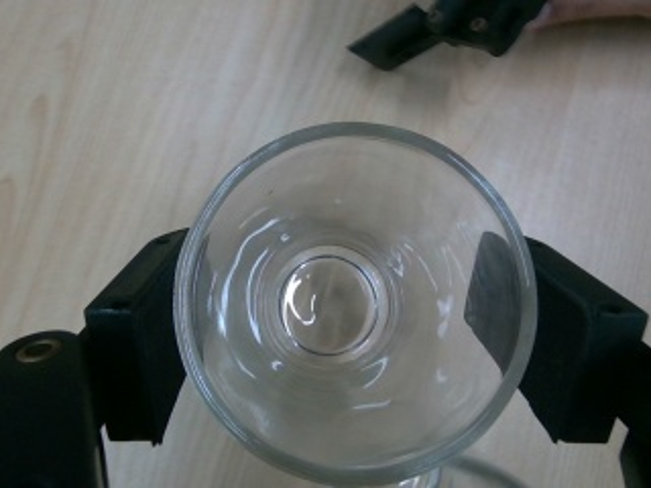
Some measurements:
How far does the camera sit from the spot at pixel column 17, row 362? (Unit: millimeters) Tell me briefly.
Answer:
The distance from the camera to the spot at pixel column 17, row 362 is 63 mm.
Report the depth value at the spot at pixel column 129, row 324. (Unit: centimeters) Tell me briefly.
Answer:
The distance from the camera to the spot at pixel column 129, row 324 is 6.9 cm.
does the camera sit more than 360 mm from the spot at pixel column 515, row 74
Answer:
no
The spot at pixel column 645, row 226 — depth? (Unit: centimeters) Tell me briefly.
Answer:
From the lens, the spot at pixel column 645, row 226 is about 21.0 cm away.
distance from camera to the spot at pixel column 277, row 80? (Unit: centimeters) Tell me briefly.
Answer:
The spot at pixel column 277, row 80 has a depth from the camera of 23.0 cm.
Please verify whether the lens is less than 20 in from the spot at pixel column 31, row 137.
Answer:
yes
